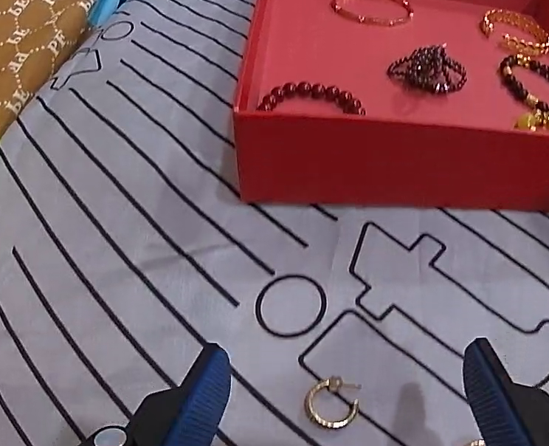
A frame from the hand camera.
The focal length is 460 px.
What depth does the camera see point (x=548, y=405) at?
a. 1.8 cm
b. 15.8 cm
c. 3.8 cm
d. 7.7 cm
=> d.
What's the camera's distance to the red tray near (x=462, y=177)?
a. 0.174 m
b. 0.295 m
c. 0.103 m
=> a.
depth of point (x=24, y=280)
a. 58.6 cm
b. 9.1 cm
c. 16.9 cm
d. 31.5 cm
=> c.
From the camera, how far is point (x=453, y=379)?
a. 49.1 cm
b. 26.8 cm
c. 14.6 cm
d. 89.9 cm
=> c.
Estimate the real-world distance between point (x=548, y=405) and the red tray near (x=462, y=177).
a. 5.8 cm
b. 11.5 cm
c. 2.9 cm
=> b.
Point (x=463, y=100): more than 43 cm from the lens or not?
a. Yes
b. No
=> b.
